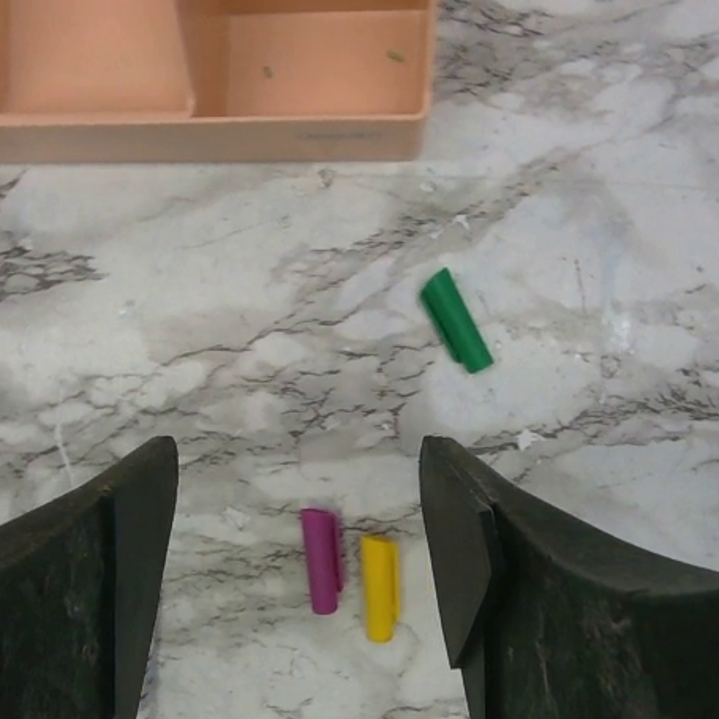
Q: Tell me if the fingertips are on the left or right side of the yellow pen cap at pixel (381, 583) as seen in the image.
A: left
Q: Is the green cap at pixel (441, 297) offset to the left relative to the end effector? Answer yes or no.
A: no
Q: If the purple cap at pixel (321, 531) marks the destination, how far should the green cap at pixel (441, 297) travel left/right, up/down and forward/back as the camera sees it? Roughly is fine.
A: left by 5 cm, then down by 9 cm, then forward by 0 cm
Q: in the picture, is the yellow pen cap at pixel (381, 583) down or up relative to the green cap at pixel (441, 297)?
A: down
